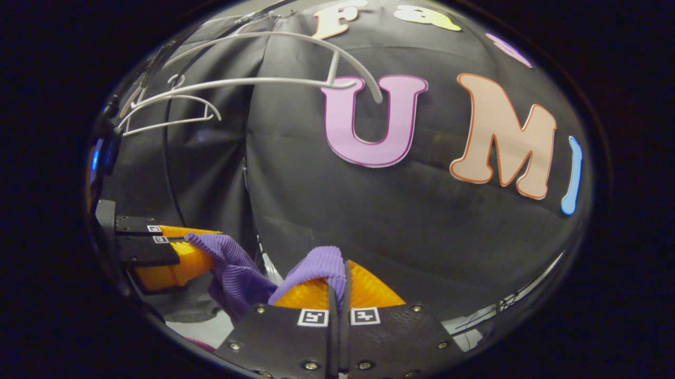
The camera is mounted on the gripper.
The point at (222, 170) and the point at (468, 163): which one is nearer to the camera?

the point at (468, 163)

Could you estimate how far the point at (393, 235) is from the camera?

~462 millimeters

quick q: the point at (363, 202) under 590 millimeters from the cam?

yes

